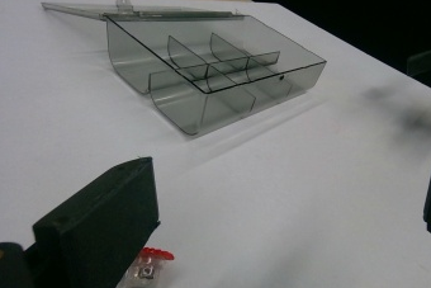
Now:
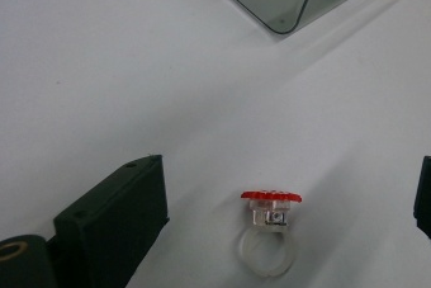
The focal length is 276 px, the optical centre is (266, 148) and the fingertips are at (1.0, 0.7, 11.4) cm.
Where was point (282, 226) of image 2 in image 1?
[149, 280]
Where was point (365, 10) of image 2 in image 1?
[267, 122]
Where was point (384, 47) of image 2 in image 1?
[280, 148]
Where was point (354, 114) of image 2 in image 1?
[246, 196]
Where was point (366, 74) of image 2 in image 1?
[262, 166]
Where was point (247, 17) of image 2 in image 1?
[167, 122]
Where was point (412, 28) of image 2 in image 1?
[305, 135]
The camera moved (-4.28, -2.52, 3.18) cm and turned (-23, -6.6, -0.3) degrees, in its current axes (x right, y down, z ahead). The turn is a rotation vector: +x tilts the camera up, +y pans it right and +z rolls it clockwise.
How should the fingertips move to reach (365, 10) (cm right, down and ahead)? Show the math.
Same point in image 1: (267, 122)
Lens distortion: small
With the camera's turn undone = (267, 122) rotated by (23, 6.6, 0.3) degrees = (302, -2)
Disparity in x = 302 − 365 = -63 px
Pixels from centre = 302 − 266 = 36 px
Depth = (focal length × move right − pixels from centre × move ahead) / disparity = (276 × (-4.28) − 36 × 3.18) / (-63) = (-1181.28 − 114.48) / (-63) = -1295.76 / (-63) = 20.6 cm
Right of the camera = (x − centre x) × depth / focal length = (365 − 266) × 20.6 / 276 = 7.4 cm
Down from the camera = (y − centre y) × depth / focal length = (10 − 148) × 20.6 / 276 = -10.3 cm
From the fingertips = (right, down, depth) − fingertips = (7.4, -10.3, 20.6) − (1.0, 0.7, 11.4) = (6.4, -11.0, 9.2) cm
Between the fingers? no
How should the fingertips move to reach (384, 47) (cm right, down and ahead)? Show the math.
Same point in image 1: (280, 148)
Lens distortion: small
With the camera's turn undone = (280, 148) rotated by (23, 6.6, 0.3) degrees = (316, 30)
Disparity in x = 316 − 384 = -68 px
Pixels from centre = 316 − 266 = 50 px
Depth = (focal length × move right − pixels from centre × move ahead) / disparity = (276 × (-4.28) − 50 × 3.18) / (-68) = (-1181.28 − 159) / (-68) = -1340.28 / (-68) = 19.7 cm
Right of the camera = (x − centre x) × depth / focal length = (384 − 266) × 19.7 / 276 = 8.4 cm
Down from the camera = (y − centre y) × depth / focal length = (47 − 148) × 19.7 / 276 = -7.2 cm
From the fingertips = (right, down, depth) − fingertips = (8.4, -7.2, 19.7) − (1.0, 0.7, 11.4) = (7.4, -7.9, 8.3) cm
Between the fingers? no
